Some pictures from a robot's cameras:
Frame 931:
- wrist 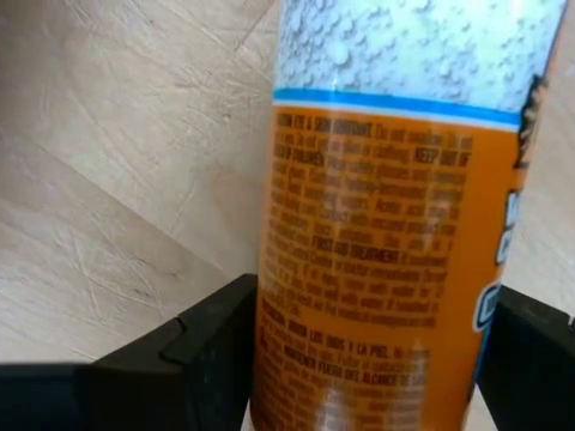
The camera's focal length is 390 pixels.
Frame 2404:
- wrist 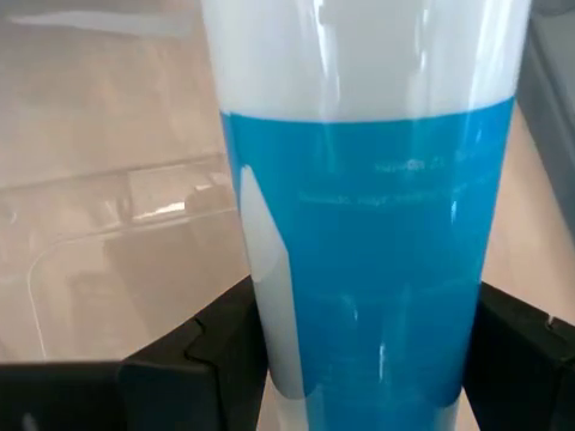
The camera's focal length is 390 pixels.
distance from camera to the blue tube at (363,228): 6 cm
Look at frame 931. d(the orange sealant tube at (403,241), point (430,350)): 2 cm
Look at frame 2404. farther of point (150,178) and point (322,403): Point (150,178)
